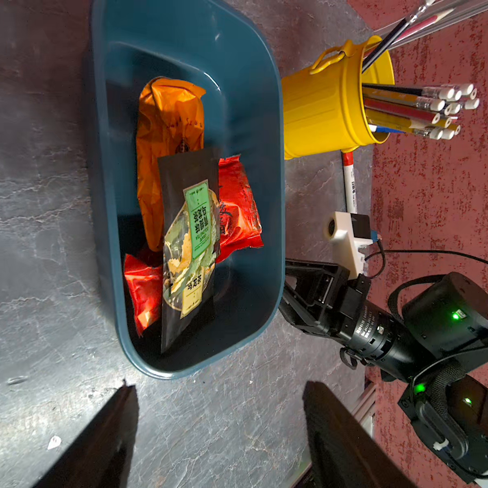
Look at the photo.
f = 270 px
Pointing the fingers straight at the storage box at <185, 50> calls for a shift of 31 mm to the left and 119 mm up.
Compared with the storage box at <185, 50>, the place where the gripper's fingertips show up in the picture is lower.
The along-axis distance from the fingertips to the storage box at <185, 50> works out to 215 mm.
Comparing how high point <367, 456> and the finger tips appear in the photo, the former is lower.
